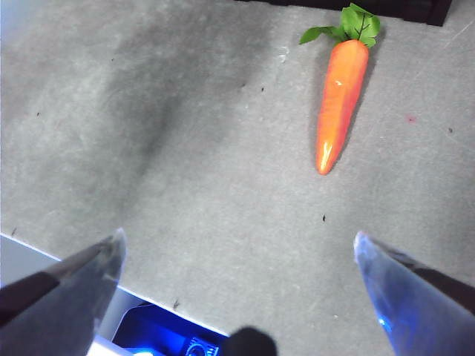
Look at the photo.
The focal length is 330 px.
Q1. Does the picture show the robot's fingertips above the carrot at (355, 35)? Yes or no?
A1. No.

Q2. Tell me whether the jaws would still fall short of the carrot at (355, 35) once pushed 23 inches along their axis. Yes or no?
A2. No.

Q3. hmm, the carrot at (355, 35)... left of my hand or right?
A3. Right.

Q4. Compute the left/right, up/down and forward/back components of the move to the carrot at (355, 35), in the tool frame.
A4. Right 4.7 inches / up 3.3 inches / forward 10.6 inches.

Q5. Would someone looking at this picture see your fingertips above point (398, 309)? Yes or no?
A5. Yes.

